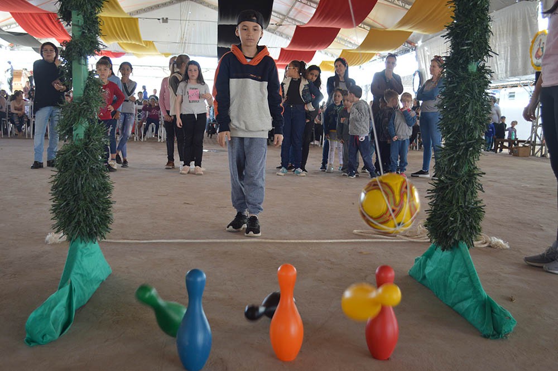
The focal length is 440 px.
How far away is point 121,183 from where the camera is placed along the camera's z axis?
5523 millimetres

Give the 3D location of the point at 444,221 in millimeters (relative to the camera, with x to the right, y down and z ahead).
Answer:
(824, 181, 2186)

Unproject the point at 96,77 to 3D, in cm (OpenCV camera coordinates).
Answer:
(-92, -54, 220)

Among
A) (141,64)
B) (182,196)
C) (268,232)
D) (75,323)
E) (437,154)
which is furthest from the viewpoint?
(141,64)

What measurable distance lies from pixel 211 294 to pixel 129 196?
2854 mm

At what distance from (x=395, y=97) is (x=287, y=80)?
5.45 feet

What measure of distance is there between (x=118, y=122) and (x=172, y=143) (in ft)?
3.15

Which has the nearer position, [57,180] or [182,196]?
[57,180]

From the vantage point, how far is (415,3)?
1106 cm

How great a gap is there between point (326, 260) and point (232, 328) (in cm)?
108

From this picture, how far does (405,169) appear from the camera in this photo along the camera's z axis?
7.93 metres

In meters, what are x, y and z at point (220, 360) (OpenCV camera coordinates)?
(-0.21, 0.64, 1.60)

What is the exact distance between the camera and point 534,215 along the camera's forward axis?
4.40 meters

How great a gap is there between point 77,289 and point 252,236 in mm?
1489

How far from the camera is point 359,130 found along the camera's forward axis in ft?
20.2

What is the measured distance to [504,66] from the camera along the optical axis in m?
13.0

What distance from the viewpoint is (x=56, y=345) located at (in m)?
1.67

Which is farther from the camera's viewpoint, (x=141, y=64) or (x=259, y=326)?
(x=141, y=64)

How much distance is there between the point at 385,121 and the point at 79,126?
522 centimetres

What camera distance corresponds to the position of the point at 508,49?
1272 cm

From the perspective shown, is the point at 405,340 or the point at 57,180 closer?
the point at 405,340

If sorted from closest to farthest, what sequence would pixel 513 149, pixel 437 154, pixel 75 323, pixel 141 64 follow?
pixel 75 323 < pixel 437 154 < pixel 513 149 < pixel 141 64

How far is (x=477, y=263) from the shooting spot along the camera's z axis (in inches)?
111
